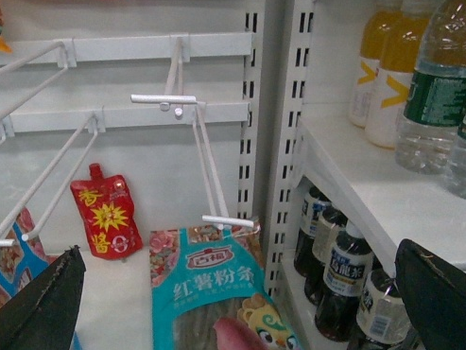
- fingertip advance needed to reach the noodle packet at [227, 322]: 25.5 cm.
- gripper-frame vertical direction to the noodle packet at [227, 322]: Down.
